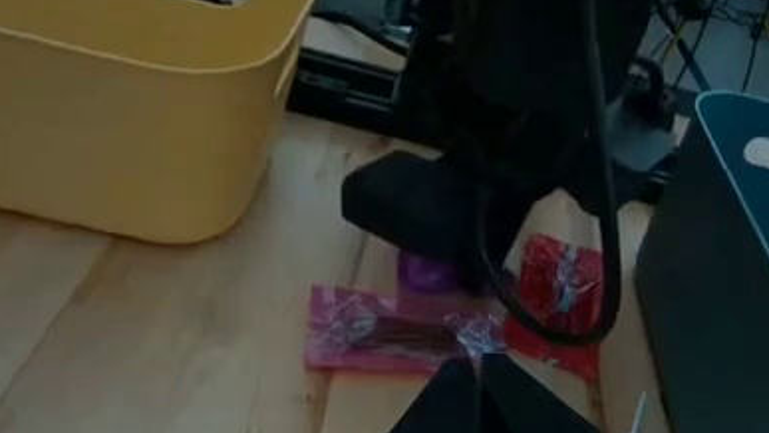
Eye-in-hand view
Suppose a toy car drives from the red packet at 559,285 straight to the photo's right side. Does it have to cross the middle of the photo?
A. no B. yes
A
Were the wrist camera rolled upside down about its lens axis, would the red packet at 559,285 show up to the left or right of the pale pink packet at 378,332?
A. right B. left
B
